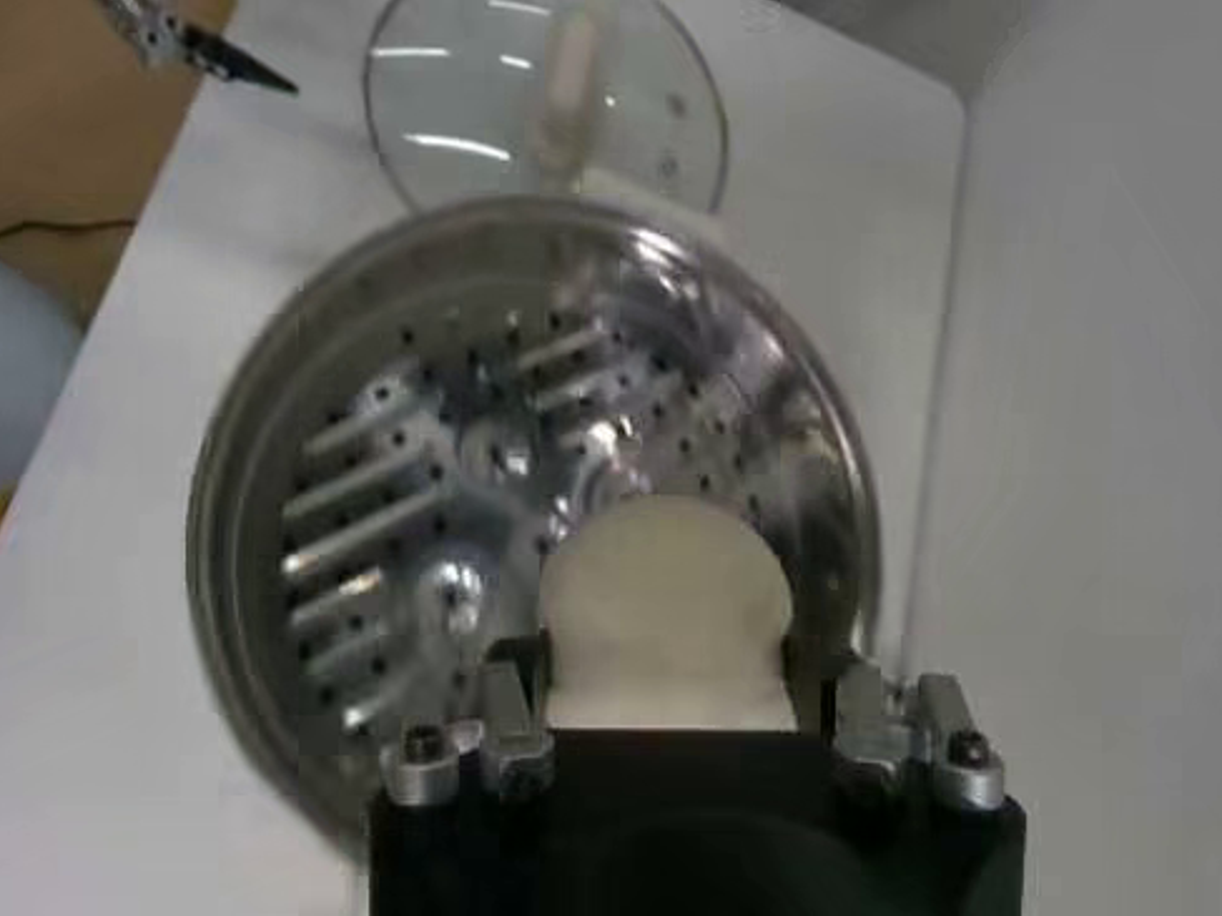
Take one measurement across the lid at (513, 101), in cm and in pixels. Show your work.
Actual span: about 27.6 cm
Opposite edges: (367, 101), (718, 101)
Span in pixels = 718 - 367 = 351 px
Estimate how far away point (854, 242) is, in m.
0.689
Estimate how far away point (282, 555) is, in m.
0.367
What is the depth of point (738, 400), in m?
0.439
